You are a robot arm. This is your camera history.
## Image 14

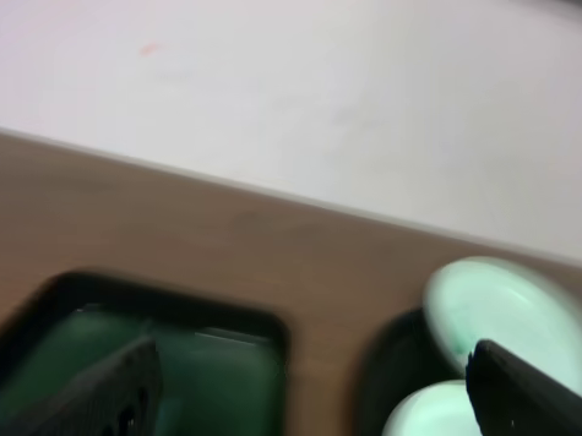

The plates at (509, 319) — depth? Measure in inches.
16.5
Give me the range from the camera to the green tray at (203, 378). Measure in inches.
11.7
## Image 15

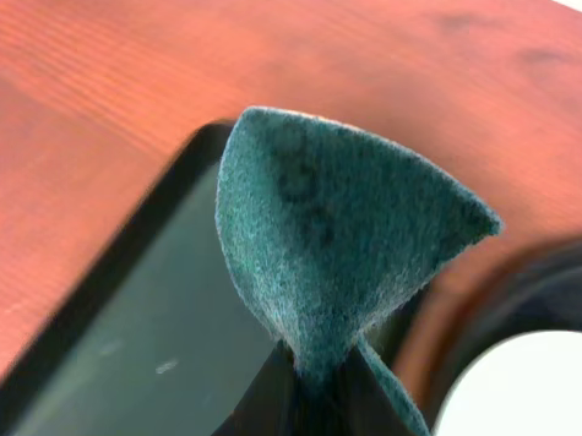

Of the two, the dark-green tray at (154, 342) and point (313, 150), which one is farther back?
dark-green tray at (154, 342)
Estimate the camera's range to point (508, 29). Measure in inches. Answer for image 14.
20.0
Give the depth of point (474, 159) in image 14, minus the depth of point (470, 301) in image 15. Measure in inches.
12.6
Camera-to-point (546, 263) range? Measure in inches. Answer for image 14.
25.0
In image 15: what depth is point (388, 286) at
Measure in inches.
3.2
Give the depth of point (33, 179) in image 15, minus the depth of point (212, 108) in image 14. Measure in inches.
-9.9
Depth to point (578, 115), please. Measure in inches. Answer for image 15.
13.3
